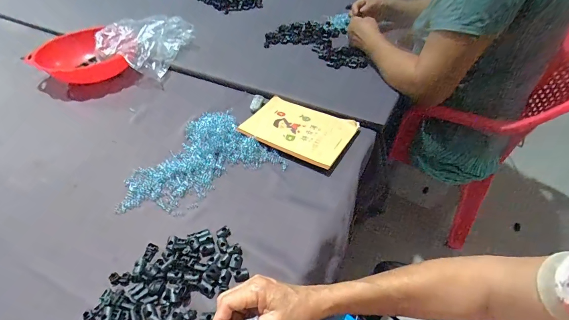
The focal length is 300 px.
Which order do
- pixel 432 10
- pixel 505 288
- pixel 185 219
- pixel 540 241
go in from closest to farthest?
pixel 505 288
pixel 185 219
pixel 432 10
pixel 540 241

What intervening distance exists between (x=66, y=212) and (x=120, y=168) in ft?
0.360

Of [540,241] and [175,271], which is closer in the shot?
[175,271]

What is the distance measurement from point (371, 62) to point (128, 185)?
0.638 m

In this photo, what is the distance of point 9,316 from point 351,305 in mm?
441

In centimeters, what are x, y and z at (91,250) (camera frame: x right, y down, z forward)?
(-29.2, 13.6, 45.7)

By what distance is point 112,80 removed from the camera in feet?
2.590

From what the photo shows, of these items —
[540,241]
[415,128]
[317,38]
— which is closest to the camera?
[415,128]

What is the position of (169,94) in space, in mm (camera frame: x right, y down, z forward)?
(-316, -180, 827)

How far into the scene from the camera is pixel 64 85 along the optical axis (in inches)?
31.93

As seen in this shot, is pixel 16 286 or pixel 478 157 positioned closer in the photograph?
pixel 16 286

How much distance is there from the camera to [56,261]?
44.7 centimetres

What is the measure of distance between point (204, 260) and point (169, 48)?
0.672 metres

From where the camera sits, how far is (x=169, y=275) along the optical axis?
412 mm

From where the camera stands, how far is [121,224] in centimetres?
48.5

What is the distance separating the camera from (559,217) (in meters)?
1.310

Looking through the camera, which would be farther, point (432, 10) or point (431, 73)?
point (431, 73)

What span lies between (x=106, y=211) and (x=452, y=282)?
0.518 m

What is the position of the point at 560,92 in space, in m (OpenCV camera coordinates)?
(0.750, -0.184, 0.815)

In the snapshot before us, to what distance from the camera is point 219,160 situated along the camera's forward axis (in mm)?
570

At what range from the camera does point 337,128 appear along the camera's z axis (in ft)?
2.022

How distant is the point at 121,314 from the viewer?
0.377 metres

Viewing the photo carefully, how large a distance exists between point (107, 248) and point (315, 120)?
437mm
